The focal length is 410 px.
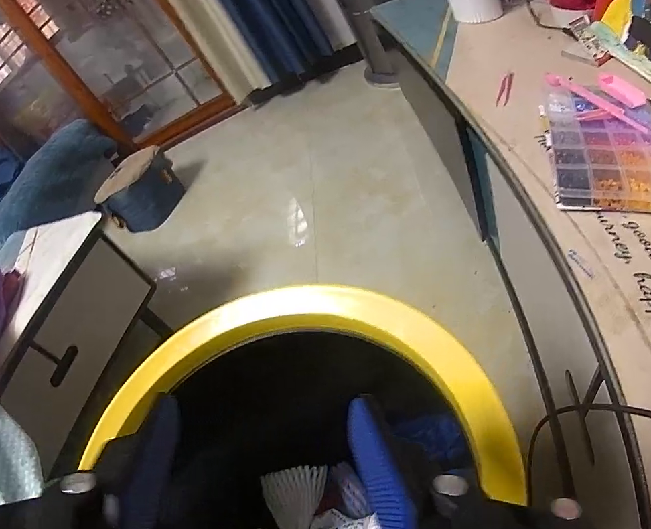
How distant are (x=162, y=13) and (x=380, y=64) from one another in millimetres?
1214

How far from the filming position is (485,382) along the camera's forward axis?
16.5cm

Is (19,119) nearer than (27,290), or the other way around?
(27,290)

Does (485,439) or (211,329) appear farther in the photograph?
(211,329)

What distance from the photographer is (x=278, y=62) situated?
1735 millimetres

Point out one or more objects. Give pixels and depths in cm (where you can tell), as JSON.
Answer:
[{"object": "white pleated paper cup liner", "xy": [295, 497], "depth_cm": 32.5}, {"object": "compartmented bead box", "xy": [616, 159]}]

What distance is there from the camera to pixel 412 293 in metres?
0.871

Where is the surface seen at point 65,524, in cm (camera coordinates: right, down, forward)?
(-4.5, 4.6, 5.1)

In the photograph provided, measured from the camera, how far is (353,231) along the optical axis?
1.075m

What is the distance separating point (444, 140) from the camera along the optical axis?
0.716 metres

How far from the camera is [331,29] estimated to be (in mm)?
1728

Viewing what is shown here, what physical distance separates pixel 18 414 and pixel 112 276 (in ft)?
1.266

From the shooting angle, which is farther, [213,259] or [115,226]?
[115,226]

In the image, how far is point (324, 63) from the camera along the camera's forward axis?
1.848 meters

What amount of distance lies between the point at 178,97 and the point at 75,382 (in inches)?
74.97

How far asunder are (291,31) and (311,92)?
12.20 inches

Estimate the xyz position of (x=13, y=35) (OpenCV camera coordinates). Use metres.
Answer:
(-1.754, -1.447, 1.632)

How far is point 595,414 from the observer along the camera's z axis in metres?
0.279
